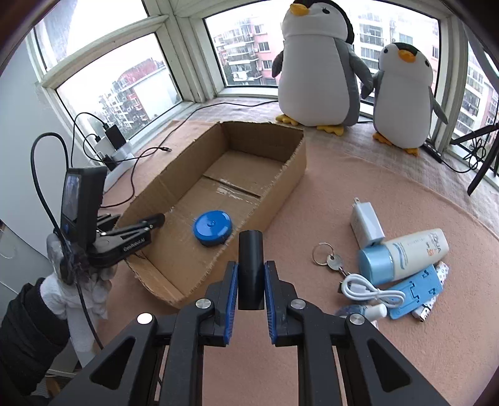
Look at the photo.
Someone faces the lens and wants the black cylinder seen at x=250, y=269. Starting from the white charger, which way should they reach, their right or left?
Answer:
right
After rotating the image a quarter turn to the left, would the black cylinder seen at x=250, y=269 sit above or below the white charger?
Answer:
below
